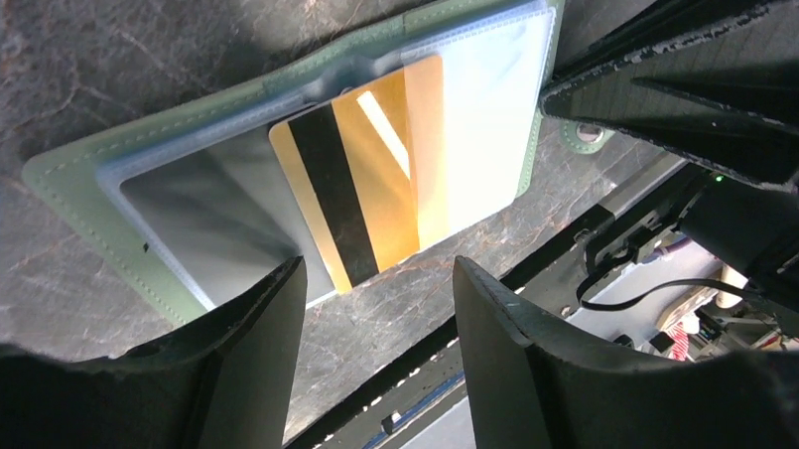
[request] How far are the pincers' tips from the orange-gold credit card? Roughly is fine.
[reply] 4cm, roughly.
[request] Estimate the straight-line distance from the gripper tips to the sage-green folding card holder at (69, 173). Roughly is fine.
[reply] roughly 9cm
